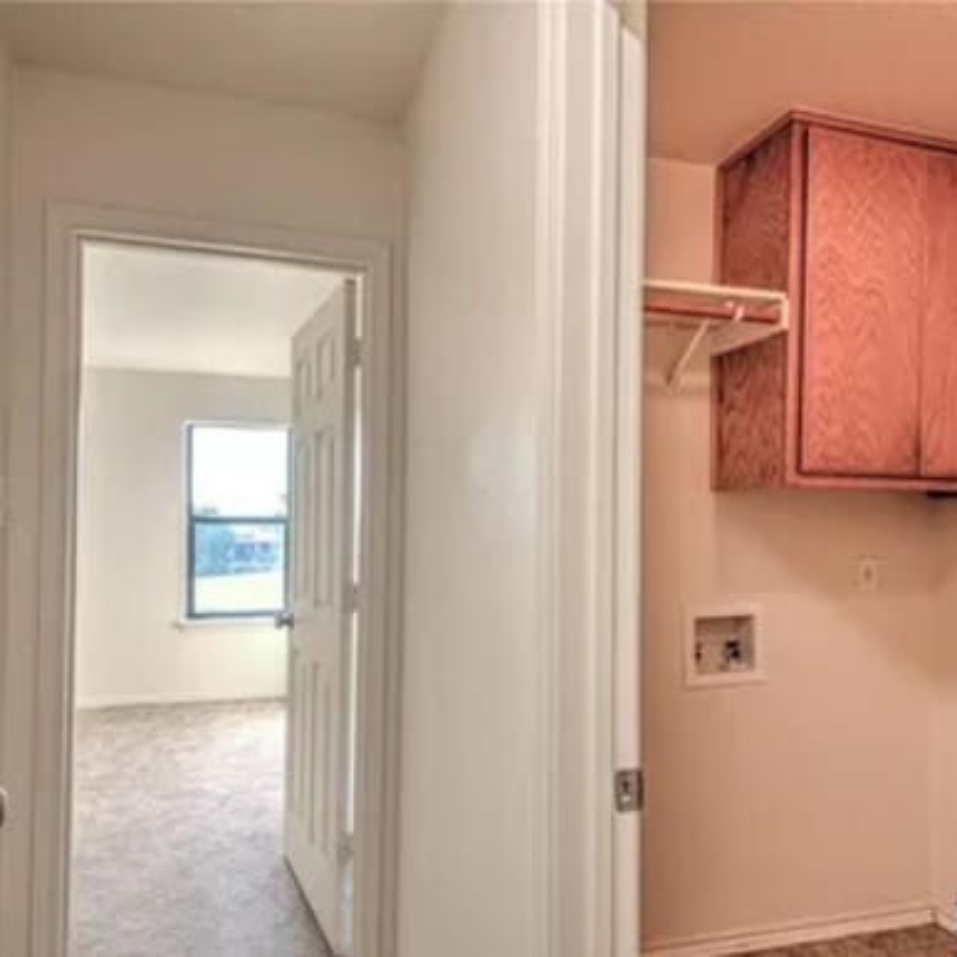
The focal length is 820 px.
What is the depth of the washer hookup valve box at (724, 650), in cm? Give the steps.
Edges: (724, 605), (724, 684)
Physical size ≈ 23.0 cm
Size in the image = 684 − 605 = 79 px
Distance = focal length × physical size ÷ size in the image = 820 × 23.0 ÷ 79 = 238.7 cm
